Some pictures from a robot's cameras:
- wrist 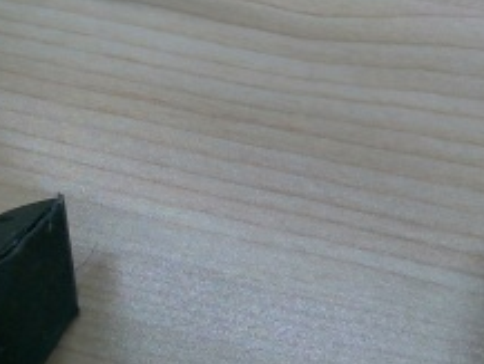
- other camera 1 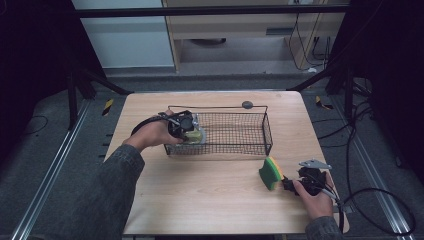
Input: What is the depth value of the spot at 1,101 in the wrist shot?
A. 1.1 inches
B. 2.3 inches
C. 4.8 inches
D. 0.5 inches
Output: C.
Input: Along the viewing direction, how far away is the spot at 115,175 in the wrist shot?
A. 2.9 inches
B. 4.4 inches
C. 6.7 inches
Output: B.
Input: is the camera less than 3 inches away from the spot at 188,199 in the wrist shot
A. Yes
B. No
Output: B.
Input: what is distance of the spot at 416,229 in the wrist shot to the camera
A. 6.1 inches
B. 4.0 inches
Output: B.
